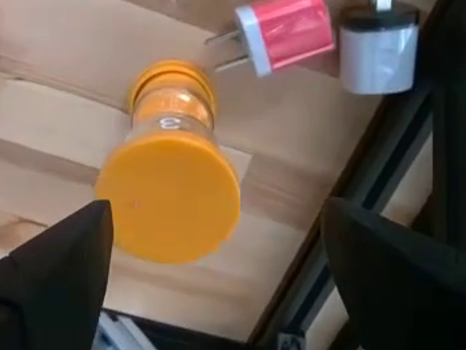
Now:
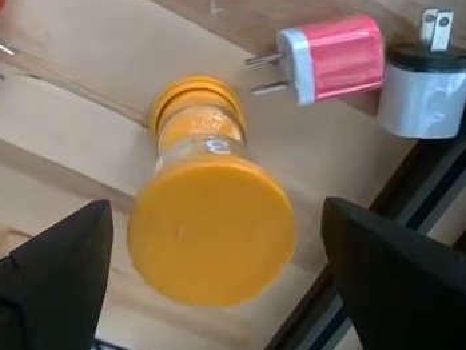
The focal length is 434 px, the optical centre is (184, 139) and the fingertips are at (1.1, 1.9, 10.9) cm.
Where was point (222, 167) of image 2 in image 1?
[168, 142]
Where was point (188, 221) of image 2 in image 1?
[141, 189]
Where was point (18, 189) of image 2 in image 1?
[20, 181]
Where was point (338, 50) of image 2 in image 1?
[285, 21]
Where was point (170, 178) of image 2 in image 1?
[119, 155]
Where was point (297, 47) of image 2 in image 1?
[247, 23]
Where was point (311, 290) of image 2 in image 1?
[302, 246]
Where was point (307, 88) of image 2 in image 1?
[262, 60]
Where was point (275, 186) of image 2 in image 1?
[217, 155]
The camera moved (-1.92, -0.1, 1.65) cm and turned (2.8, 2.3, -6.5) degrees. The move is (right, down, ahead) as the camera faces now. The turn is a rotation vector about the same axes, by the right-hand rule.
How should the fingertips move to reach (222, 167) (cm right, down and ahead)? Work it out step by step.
Match in image 1: (168, 142)
Lens distortion: small
Corrected for the turn = (168, 142) rotated by (-2.8, -2.3, 6.5) degrees = (149, 160)
Shift in x = 149 - 222 = -73 px
Pixels from centre = 149 - 184 = -35 px
Depth = (focal length * move right - pixels from centre * move ahead) / shift = (434 * (-1.92) - (-35) * 1.65) / (-73) = (-833.28 - (-57.75)) / (-73) = -775.53 / (-73) = 10.6 cm
Right of the camera = (x - centre x) * depth / focal length = (222 - 184) * 10.6 / 434 = 0.9 cm
Down from the camera = (y - centre y) * depth / focal length = (167 - 139) * 10.6 / 434 = 0.7 cm
Offset = (right, down, depth) - fingertips = (0.9, 0.7, 10.6) - (1.1, 1.9, 10.9) = (-0.2, -1.2, -0.3) cm
Between the fingers? maybe
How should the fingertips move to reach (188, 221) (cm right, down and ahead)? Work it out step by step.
Match in image 1: (141, 189)
Lens distortion: small
Corrected for the turn = (141, 189) rotated by (-2.8, -2.3, 6.5) degrees = (116, 205)
Shift in x = 116 - 188 = -72 px
Pixels from centre = 116 - 184 = -68 px
Depth = (focal length * move right - pixels from centre * move ahead) / shift = (434 * (-1.92) - (-68) * 1.65) / (-72) = (-833.28 - (-112.2)) / (-72) = -721.08 / (-72) = 10.0 cm
Right of the camera = (x - centre x) * depth / focal length = (188 - 184) * 10.0 / 434 = 0.1 cm
Down from the camera = (y - centre y) * depth / focal length = (221 - 139) * 10.0 / 434 = 1.9 cm
Offset = (right, down, depth) - fingertips = (0.1, 1.9, 10.0) - (1.1, 1.9, 10.9) = (-1.0, 0.0, -0.9) cm
Between the fingers? yes
